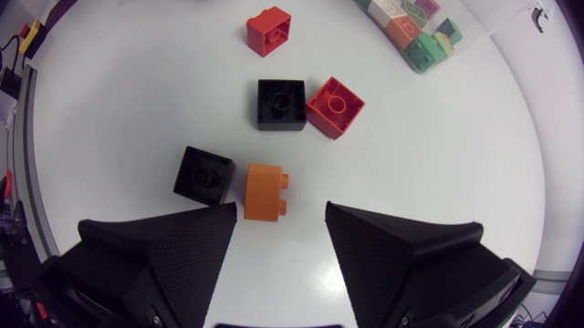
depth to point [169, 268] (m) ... 0.049
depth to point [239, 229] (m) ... 0.137
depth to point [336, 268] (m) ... 0.136
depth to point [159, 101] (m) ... 0.149
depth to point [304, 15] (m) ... 0.178
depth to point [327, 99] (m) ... 0.149
